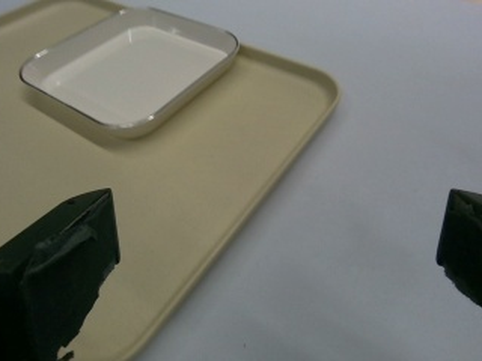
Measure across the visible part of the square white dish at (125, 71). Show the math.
Real size ≈ 15.1 cm
Edge pixels: (68, 104), (217, 29)
Size in pixels = √((217 − 68)² + (104 − 29)²) = 167 px
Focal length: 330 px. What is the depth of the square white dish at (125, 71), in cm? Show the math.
Distance = focal length × real size ÷ size in pixels = 330 × 15.1 ÷ 167 = 29.8 cm
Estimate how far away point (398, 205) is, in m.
0.204
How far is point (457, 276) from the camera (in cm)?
7.9
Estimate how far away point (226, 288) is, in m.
0.175
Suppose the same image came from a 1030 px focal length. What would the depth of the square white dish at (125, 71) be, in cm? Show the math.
Distance = focal length × real size ÷ size in pixels = 1030 × 15.1 ÷ 167 = 93.1 cm
